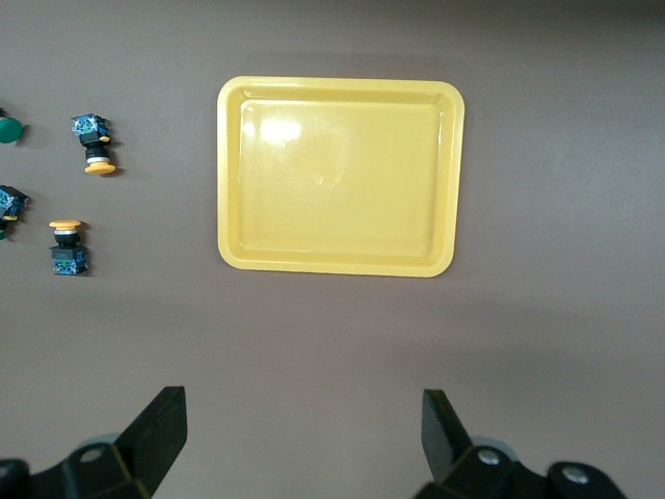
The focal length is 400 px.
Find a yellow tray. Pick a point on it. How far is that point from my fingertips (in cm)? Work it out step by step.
Where the fingertips would meet: at (308, 397), depth ~ 16.4 cm
Yellow tray: at (341, 177), depth ~ 58.3 cm
Forward = object depth - fingertip depth = 58.3 - 16.4 = 41.9 cm
Right of the fingertips ~ 2.0 cm
Down from the fingertips ~ -16.7 cm
Distance = sqrt(forward**2 + right**2 + down**2) = sqrt(41.9**2 + 2.0**2 + (-16.7)**2) = 45.1 cm
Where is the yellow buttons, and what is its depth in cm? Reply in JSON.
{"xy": [65, 247], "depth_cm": 58.9}
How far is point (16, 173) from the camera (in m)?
0.602
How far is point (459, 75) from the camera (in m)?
0.556
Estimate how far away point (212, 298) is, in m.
0.618
